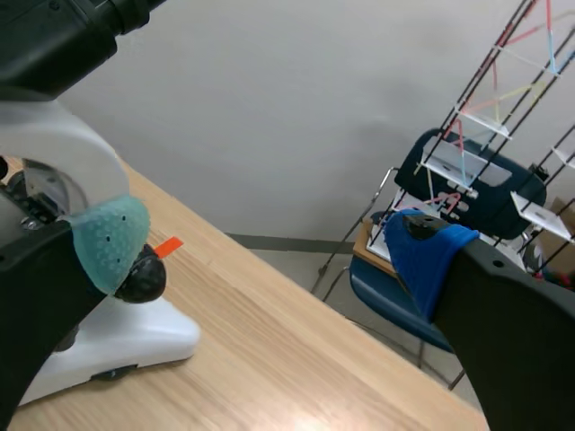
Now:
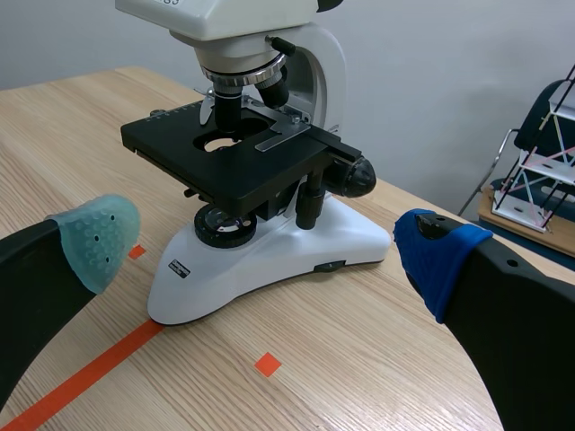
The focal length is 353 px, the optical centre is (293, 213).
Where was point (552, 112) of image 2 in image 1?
[423, 162]
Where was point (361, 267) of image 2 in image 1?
[162, 366]
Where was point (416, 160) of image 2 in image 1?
[307, 182]
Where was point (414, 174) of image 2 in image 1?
[305, 196]
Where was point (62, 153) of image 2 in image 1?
out of view
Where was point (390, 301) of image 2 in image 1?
[186, 412]
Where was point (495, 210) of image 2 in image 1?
[369, 247]
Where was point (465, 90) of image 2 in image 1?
[356, 122]
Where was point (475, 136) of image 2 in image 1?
[364, 166]
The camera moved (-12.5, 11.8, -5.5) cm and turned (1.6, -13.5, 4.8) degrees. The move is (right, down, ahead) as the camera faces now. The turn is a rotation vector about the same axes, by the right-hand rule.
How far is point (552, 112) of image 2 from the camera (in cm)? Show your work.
In image 1: (423, 162)
Lens distortion: too large to triangulate
Estimated depth ≈ 92.3 cm
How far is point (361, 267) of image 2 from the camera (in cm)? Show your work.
In image 1: (162, 366)
Lens distortion: small
Without the rotation = (162, 366) rotated by (-1.6, 13.5, -4.8) degrees = (262, 376)
Parallax in y = 376 − 267 = 109 px
Pixels from centre = 376 − 213 = 163 px
Depth = (focal length × move down − pixels from centre × move ahead) ÷ parallax = (353 × 11.8 − 163 × (-5.5)) ÷ 109 = (4165.4 − (-896.5)) ÷ 109 = 5061.9 ÷ 109 = 46.4 cm
